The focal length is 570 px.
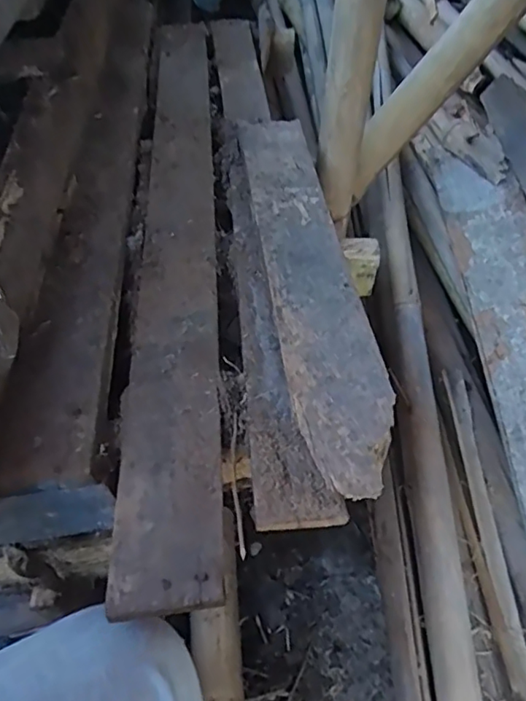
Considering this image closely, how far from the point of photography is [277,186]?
67.4 centimetres

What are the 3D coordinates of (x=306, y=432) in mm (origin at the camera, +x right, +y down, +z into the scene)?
(34, 64, 450)

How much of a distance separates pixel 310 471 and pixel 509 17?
653 millimetres

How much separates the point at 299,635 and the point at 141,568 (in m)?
0.501

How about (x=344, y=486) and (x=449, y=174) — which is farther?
(x=449, y=174)

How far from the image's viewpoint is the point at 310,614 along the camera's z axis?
824 millimetres

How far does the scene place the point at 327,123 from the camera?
759 mm

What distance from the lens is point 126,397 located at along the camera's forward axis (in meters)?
0.496

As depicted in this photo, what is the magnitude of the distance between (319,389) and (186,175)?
37.3cm

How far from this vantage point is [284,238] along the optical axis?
605 millimetres

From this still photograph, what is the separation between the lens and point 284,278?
562mm

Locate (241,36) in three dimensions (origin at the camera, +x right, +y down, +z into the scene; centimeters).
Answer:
(-3.9, -57.3, 101.2)

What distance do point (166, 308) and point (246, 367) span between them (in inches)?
4.11

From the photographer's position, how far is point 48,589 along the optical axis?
24.71 inches

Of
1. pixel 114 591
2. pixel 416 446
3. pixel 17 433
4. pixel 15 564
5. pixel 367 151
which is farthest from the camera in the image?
pixel 367 151

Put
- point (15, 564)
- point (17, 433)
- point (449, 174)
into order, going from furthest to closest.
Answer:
point (449, 174) → point (15, 564) → point (17, 433)

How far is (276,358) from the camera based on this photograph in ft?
1.696

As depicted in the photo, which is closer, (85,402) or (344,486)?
(344,486)

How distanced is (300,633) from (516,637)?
0.309 m

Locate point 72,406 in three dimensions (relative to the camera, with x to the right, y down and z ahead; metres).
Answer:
(-0.156, 0.045, 0.473)

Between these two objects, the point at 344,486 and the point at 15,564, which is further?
the point at 15,564

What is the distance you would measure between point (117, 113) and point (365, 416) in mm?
611

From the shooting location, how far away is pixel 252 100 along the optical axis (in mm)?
830
